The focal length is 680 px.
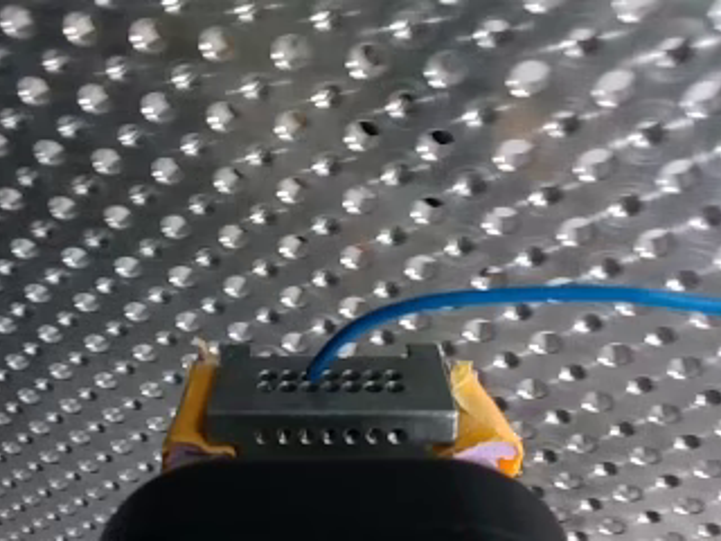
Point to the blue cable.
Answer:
(559, 296)

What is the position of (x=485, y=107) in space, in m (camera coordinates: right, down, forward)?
(0.031, -0.041, 0.175)

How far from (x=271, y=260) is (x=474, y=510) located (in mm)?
151

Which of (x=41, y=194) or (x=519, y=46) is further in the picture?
(x=41, y=194)

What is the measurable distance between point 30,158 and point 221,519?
179mm

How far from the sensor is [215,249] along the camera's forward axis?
0.22 meters

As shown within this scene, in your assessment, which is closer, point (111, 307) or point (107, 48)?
point (107, 48)

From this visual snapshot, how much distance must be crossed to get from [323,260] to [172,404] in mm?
102

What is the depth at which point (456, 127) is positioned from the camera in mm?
179

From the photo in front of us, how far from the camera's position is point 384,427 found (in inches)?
4.31

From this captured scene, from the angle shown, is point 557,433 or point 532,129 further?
point 557,433

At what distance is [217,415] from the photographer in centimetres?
10.9

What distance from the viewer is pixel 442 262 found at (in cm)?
20.3

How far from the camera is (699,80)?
0.529ft

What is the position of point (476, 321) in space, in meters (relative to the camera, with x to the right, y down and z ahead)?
(0.036, 0.016, 0.212)

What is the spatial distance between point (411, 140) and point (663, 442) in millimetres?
130

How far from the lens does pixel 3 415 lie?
0.30 metres

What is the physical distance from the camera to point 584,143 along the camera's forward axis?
0.573 ft
